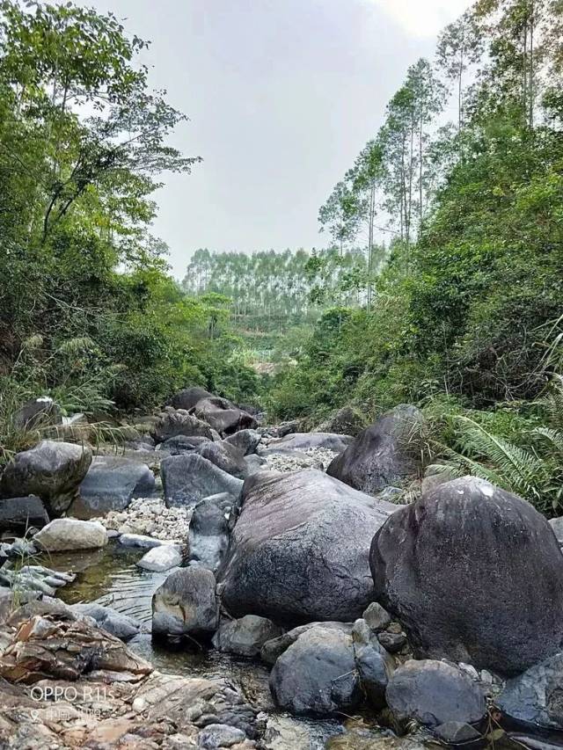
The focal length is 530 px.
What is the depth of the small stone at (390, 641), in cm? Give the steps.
Edges: (378, 640), (406, 640)
True size: about 16.8 cm
Apparent size = 406 - 378 = 28 px
Depth = focal length * true size / apparent size = 530 * 16.8 / 28 = 318.0 cm
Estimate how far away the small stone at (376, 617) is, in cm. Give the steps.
Edges: (366, 607), (386, 627)
True size: about 17.4 cm
Apparent size = sqrt((386 - 366)^2 + (627 - 607)^2) = 28 px
Depth = focal length * true size / apparent size = 530 * 17.4 / 28 = 329.4 cm
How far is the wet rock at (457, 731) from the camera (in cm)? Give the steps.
Edges: (433, 732), (481, 734)
True size: about 23.5 cm
Apparent size = sqrt((481 - 433)^2 + (734 - 732)^2) = 48 px
Depth = focal length * true size / apparent size = 530 * 23.5 / 48 = 259.5 cm
